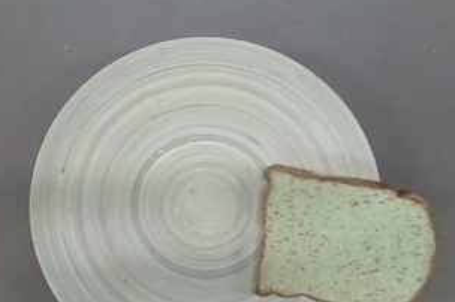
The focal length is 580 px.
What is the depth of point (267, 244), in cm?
50.3
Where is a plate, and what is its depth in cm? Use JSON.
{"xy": [154, 156], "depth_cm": 50.9}
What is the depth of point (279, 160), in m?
0.506
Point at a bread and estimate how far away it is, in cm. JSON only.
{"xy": [347, 241], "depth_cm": 48.0}
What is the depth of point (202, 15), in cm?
49.8
